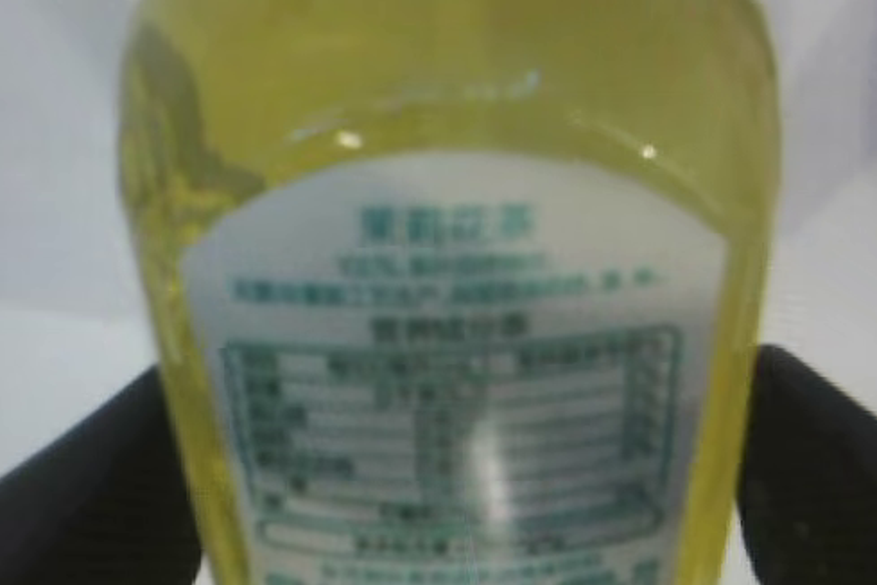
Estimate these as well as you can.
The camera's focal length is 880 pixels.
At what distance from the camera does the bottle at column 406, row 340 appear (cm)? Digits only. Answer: 7
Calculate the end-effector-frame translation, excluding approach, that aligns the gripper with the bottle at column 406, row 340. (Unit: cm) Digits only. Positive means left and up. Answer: 1, 4
